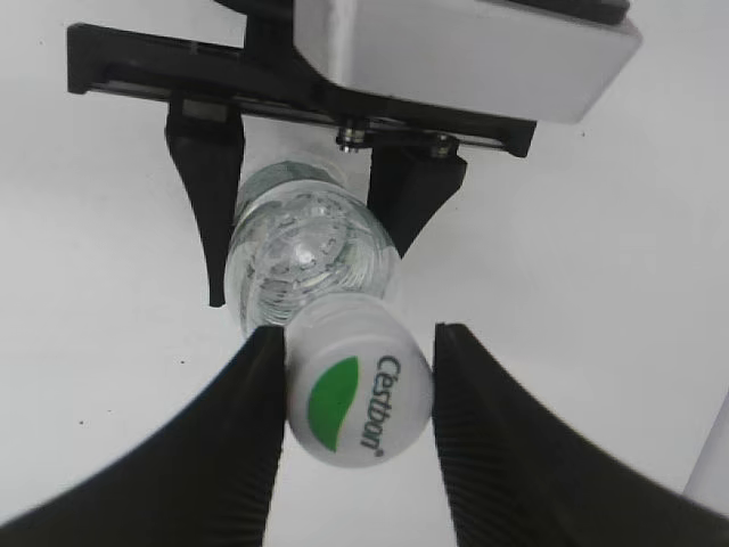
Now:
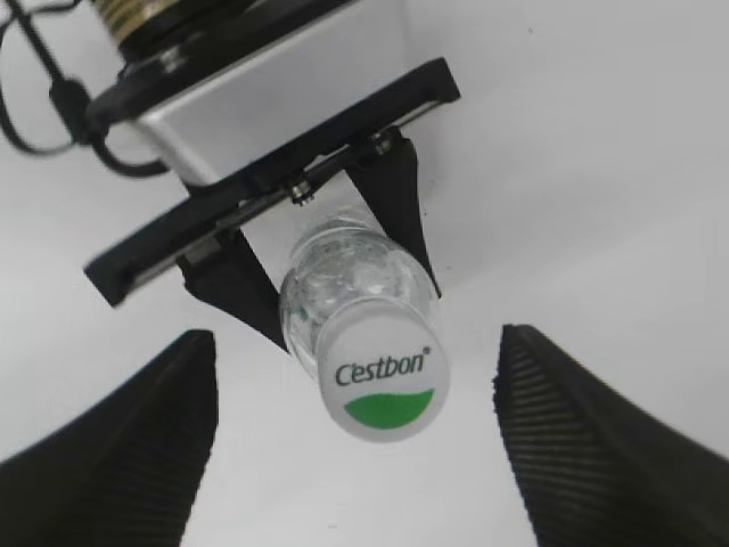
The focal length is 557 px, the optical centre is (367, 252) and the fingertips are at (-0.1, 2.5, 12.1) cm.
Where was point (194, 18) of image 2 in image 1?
out of view
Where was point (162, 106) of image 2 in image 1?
out of view
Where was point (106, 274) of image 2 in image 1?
[88, 53]
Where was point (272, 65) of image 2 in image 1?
[495, 24]
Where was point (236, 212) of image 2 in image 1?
[258, 101]
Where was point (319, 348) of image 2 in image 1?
[310, 324]
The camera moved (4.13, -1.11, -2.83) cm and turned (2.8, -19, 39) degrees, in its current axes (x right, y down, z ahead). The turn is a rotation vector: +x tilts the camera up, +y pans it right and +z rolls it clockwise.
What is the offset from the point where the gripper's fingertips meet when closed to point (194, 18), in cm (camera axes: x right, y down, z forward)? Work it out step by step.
Same point in image 1: out of view, so can't triangulate
Depth by eye ~ 18.4 cm
Right of the camera = (x - centre x) * depth / focal length = (194 - 367) * 18.4 / 557 = -5.7 cm
Down from the camera = (y - centre y) * depth / focal length = (18 - 252) * 18.4 / 557 = -7.7 cm
Offset = (right, down, depth) - fingertips = (-5.7, -7.7, 18.4) - (-0.1, 2.5, 12.1) = (-5.6, -10.2, 6.3) cm
Between the fingers? no
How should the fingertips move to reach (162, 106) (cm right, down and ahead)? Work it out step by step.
Same point in image 1: out of view, so can't triangulate
Depth by eye ~ 12.9 cm
Right of the camera = (x - centre x) * depth / focal length = (162 - 367) * 12.9 / 557 = -4.7 cm
Down from the camera = (y - centre y) * depth / focal length = (106 - 252) * 12.9 / 557 = -3.4 cm
Offset = (right, down, depth) - fingertips = (-4.7, -3.4, 12.9) - (-0.1, 2.5, 12.1) = (-4.6, -5.9, 0.8) cm
Between the fingers? no
